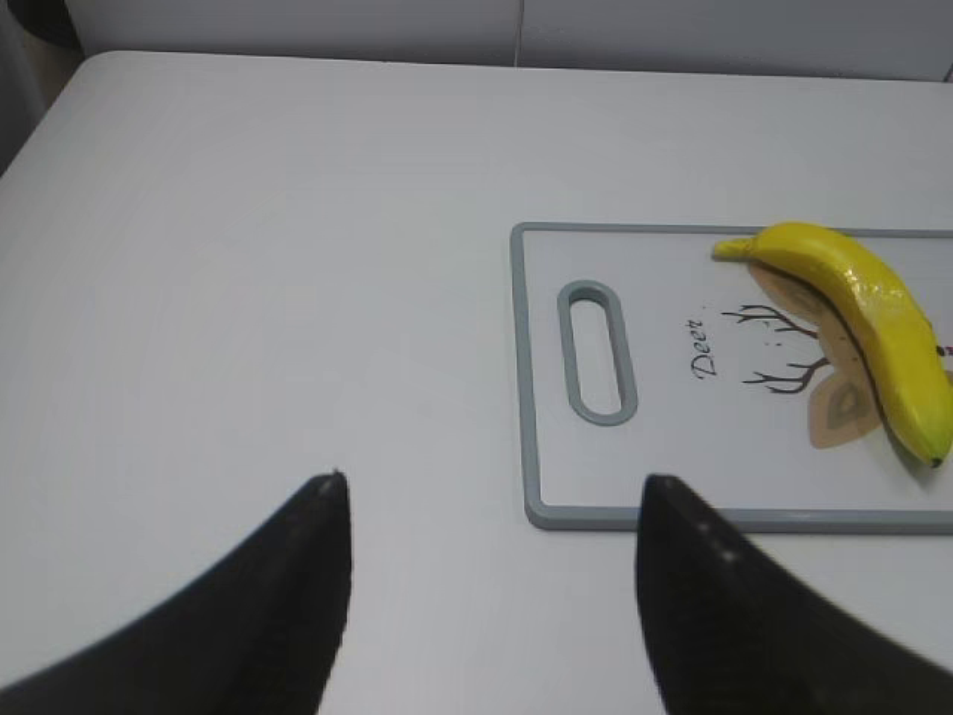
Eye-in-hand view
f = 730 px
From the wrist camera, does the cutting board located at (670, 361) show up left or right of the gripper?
right
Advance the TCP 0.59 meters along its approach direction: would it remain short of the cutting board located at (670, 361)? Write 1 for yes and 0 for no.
0
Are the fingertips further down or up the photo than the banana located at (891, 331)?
down
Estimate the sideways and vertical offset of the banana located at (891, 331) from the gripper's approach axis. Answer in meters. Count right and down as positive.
(0.231, 0.073)
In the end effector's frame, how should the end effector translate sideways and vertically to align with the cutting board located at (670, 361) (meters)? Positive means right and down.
(0.111, 0.096)
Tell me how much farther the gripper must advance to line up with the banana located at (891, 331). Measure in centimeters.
29.6
